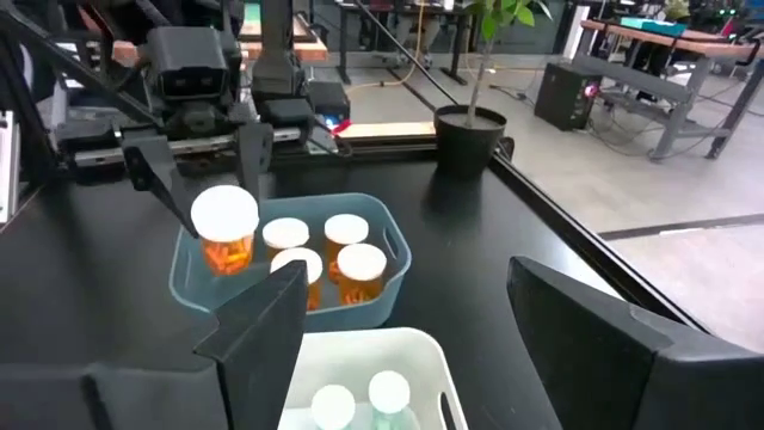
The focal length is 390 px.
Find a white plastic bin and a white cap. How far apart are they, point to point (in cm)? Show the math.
White plastic bin: at (343, 357), depth: about 28.2 cm
White cap: at (223, 208), depth: about 27.4 cm
Gap across the image: about 13.7 cm
Depth gap = 28.2 - 27.4 = 0.8 cm
Distance = sqrt(gap across the image^2 + depth gap^2) = sqrt(13.7^2 + 0.8^2) = 13.7 cm
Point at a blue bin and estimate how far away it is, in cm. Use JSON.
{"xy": [203, 290], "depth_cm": 38.5}
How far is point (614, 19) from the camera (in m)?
3.034
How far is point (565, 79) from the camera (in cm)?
315.8
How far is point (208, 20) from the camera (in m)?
0.345
